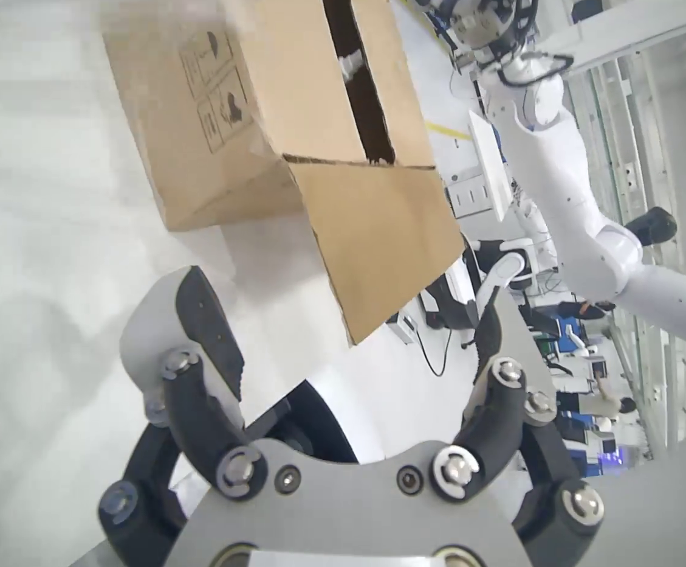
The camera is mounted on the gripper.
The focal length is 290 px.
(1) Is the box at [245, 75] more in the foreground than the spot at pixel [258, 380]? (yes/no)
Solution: yes
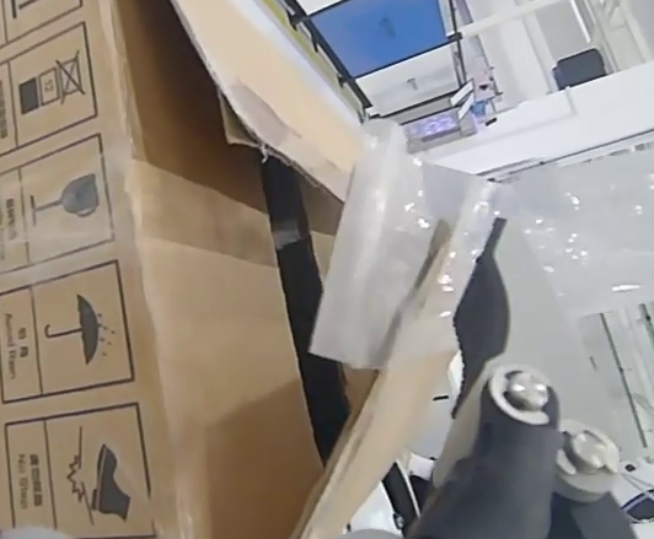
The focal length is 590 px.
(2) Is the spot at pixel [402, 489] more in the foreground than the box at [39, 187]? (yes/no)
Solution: no
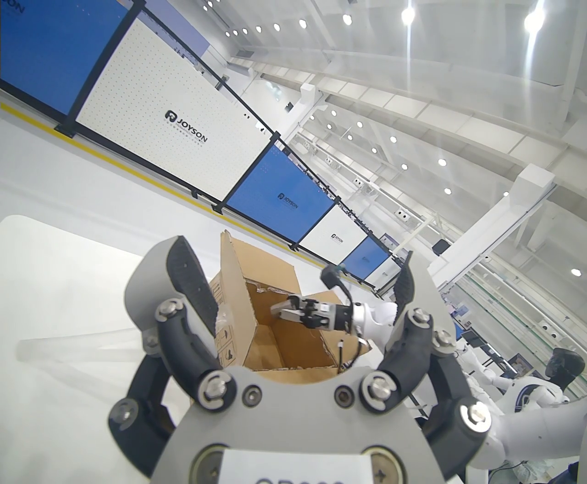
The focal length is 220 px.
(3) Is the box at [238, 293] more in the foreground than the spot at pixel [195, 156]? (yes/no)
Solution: yes
